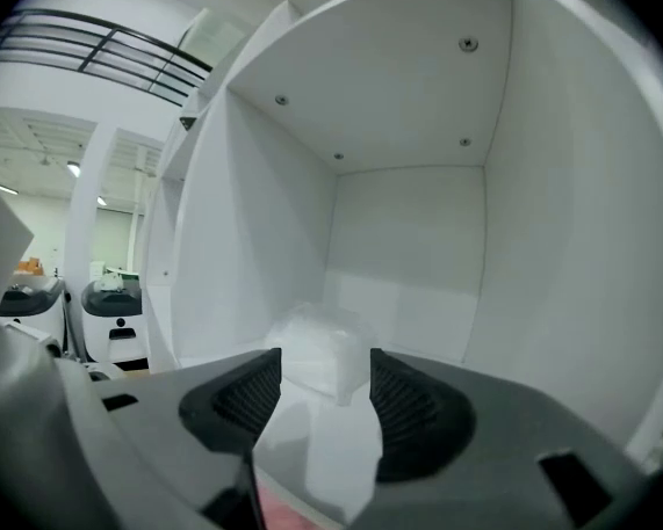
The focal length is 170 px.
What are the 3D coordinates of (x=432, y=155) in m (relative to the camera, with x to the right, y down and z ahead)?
(0.144, -0.153, 0.205)

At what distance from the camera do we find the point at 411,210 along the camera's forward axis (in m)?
0.244

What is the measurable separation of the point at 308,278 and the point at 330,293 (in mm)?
57

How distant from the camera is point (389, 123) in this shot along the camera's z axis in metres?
0.165

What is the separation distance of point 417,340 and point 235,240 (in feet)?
0.900

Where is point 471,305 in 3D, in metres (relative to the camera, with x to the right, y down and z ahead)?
(0.190, 0.055, 0.199)

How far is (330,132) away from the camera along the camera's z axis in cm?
19.7

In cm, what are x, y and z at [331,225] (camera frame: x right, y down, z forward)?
(0.0, -7.2, 31.5)

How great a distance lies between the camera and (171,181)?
34.8 centimetres

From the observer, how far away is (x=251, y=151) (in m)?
0.163

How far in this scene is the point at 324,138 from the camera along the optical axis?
0.691ft

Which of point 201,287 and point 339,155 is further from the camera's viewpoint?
point 339,155

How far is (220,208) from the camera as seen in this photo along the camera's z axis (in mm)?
150

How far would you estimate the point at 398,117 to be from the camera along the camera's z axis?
0.153 m

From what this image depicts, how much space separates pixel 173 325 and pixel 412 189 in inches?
13.41

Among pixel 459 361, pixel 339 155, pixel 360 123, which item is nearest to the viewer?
pixel 360 123

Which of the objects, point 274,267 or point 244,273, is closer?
point 244,273

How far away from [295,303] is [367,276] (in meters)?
0.121

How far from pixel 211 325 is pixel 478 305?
31.7 centimetres

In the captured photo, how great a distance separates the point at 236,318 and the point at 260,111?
0.242 metres

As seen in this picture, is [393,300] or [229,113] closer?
[229,113]

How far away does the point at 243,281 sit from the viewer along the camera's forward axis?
0.182 m

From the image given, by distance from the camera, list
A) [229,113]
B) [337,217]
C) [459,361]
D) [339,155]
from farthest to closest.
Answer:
1. [337,217]
2. [339,155]
3. [459,361]
4. [229,113]
